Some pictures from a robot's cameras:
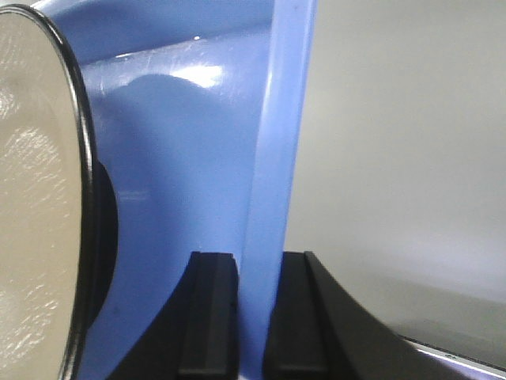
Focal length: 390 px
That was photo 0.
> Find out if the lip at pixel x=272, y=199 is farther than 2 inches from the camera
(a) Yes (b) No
a
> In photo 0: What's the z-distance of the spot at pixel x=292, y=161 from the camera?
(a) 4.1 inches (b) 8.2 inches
a
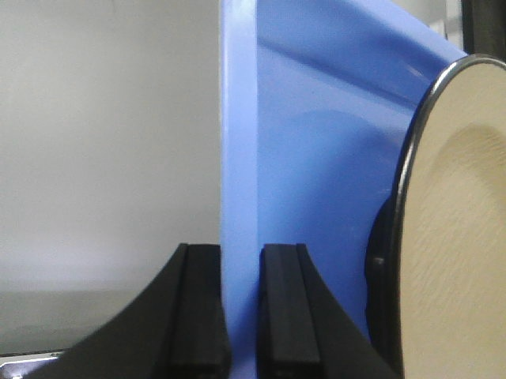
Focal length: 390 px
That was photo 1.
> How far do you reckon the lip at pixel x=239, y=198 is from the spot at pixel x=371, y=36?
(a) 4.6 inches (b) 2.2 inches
a
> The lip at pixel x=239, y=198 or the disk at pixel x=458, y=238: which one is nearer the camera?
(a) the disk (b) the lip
b
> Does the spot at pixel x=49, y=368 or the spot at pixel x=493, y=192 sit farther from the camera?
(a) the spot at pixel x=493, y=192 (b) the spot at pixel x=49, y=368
a
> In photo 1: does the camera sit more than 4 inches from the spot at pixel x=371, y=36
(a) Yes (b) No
a
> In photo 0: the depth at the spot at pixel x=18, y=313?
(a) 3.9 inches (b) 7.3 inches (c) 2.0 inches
b
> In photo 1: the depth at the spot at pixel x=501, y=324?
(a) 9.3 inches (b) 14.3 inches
a
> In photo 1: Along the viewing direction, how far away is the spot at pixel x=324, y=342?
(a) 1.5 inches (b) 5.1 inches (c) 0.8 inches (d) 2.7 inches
d
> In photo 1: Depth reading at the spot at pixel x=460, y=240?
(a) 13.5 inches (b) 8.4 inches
b
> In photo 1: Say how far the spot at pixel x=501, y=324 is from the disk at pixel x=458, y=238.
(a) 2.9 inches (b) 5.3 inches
a
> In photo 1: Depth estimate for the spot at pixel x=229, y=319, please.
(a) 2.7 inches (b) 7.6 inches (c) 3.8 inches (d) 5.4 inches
c
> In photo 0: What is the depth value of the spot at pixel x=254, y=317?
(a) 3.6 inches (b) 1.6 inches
a
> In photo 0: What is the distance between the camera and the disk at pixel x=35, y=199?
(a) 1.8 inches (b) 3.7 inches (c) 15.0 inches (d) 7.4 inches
d
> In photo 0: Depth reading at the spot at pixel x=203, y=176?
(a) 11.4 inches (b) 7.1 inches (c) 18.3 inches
b
